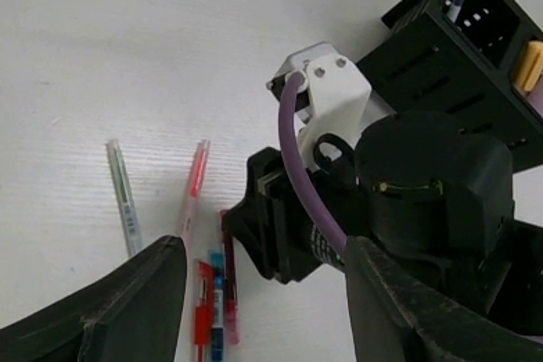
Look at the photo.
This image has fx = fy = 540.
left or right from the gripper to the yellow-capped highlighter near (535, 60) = Right.
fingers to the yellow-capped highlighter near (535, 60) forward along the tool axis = 32.7cm.
